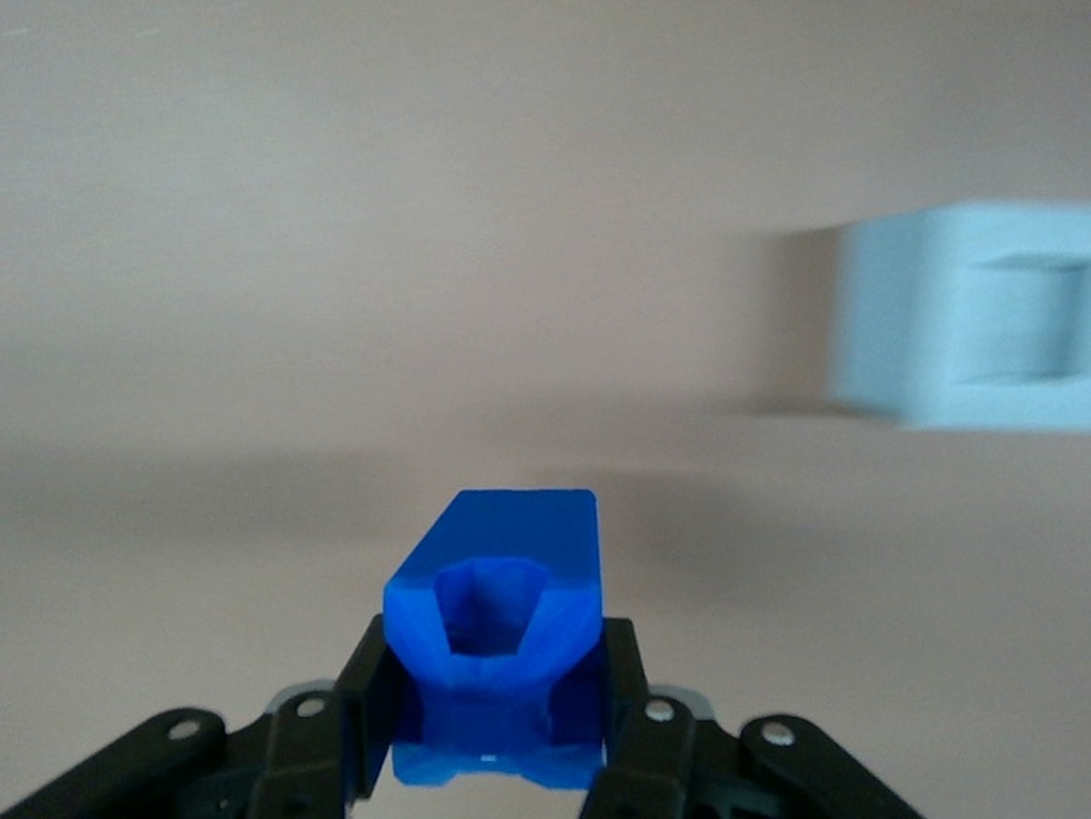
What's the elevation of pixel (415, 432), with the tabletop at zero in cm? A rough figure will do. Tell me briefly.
Its height is 0 centimeters.
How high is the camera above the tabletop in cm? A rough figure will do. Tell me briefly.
It's 34 centimeters up.
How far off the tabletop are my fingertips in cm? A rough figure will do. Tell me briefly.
The tips are 19 centimeters up.
